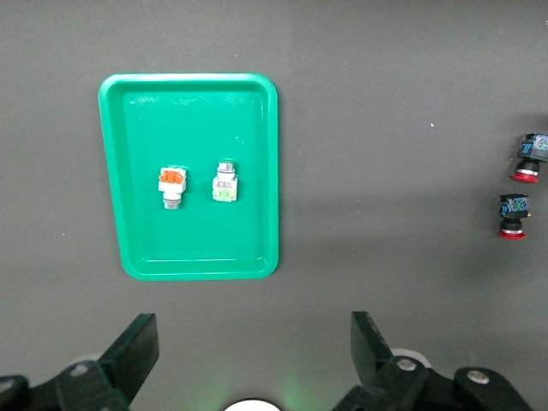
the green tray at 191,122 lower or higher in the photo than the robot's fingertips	Higher.
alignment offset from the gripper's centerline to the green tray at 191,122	Left by 125mm, up by 168mm.
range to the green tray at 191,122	524mm.
